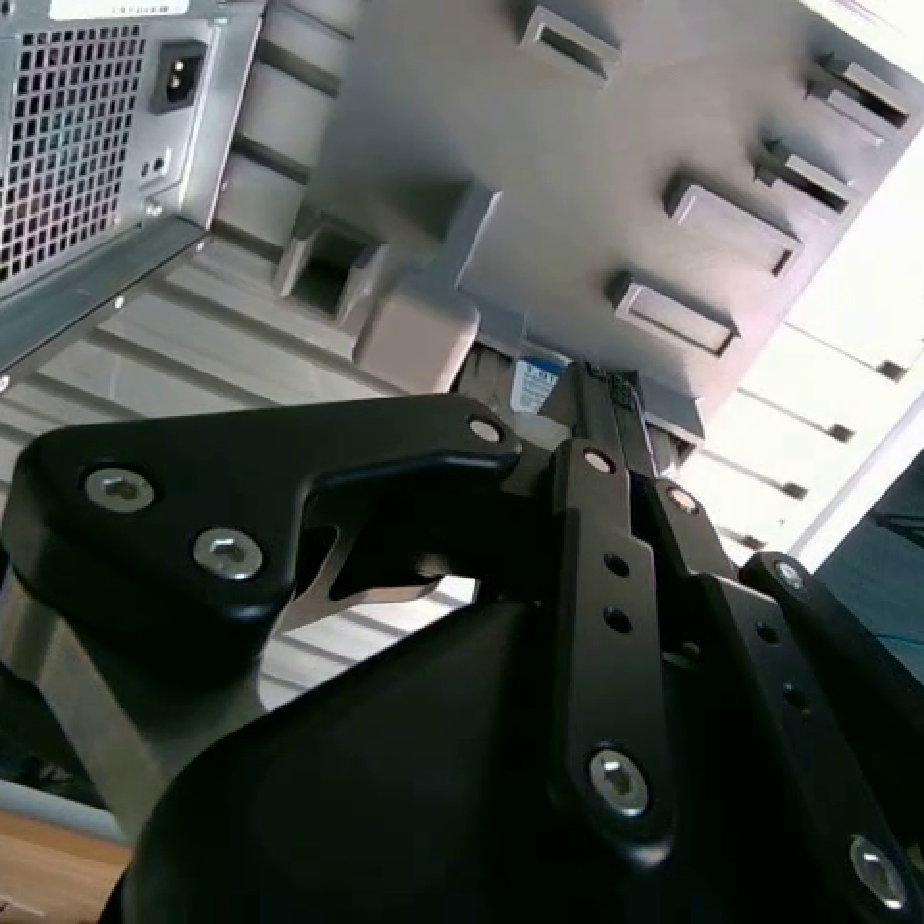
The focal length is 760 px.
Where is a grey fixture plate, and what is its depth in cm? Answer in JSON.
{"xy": [620, 143], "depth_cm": 31.3}
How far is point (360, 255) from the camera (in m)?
0.319
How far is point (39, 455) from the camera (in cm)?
7.5
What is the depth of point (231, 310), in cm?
36.5
